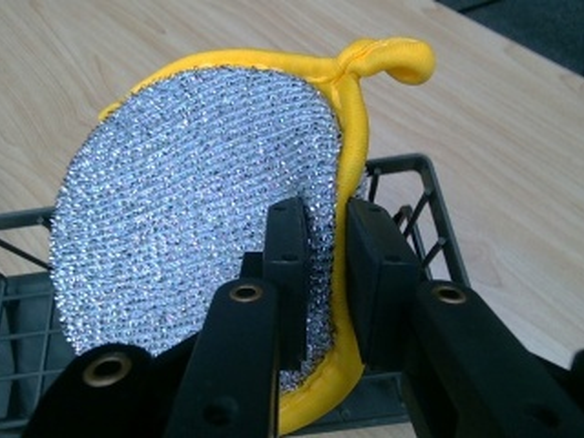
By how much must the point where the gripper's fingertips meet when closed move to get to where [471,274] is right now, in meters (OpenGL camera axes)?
(0.098, -0.027, -0.123)

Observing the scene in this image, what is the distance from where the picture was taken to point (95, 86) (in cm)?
32.3

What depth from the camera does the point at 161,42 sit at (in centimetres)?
33.9

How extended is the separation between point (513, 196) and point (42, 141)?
0.342 m

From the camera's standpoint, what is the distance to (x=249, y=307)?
0.211ft

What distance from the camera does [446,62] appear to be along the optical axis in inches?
12.05

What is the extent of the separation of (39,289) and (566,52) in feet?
4.605

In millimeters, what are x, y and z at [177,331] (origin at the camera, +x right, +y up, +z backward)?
(-29, -29, -101)

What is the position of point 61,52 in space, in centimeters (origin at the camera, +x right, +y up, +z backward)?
(-20.1, 14.6, -34.3)

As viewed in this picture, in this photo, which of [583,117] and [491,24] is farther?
[491,24]

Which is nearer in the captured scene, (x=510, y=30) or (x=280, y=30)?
(x=280, y=30)

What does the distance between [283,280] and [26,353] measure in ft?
0.647

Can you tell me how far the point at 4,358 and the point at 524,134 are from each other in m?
0.343

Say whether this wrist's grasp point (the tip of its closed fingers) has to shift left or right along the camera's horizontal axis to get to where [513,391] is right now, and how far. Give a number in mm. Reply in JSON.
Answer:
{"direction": "right", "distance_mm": 19}

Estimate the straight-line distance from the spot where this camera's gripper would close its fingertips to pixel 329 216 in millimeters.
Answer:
20

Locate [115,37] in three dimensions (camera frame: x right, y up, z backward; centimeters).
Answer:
(-15.5, 16.0, -34.6)

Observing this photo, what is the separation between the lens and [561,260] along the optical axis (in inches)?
9.27

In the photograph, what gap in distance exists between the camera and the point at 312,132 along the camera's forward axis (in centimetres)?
9.6

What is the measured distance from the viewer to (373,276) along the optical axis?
74 mm

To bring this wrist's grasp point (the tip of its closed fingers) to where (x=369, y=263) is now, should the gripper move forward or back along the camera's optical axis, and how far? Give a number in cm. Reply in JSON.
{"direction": "back", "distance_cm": 3.7}

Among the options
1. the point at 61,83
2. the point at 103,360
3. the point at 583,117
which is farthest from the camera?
the point at 61,83

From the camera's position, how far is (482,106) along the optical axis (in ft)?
0.939

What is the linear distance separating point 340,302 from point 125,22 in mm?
365

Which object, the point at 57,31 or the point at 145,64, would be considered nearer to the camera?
the point at 145,64

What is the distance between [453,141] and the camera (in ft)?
0.905

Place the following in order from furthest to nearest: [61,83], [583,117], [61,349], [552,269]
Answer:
[61,83] > [583,117] > [552,269] > [61,349]

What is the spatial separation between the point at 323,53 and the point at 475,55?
0.118 m
